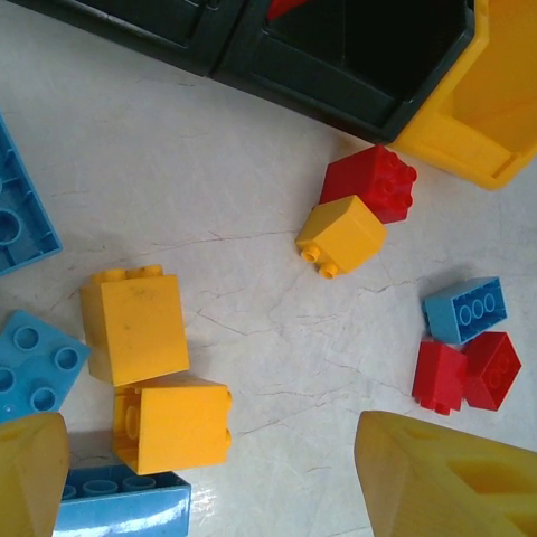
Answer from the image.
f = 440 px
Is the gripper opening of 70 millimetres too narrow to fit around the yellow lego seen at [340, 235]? no
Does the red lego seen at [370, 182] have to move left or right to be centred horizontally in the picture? left
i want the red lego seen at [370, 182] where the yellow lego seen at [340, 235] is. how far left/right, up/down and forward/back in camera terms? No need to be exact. left: 15 millimetres, down: 27 millimetres, forward: 4 millimetres
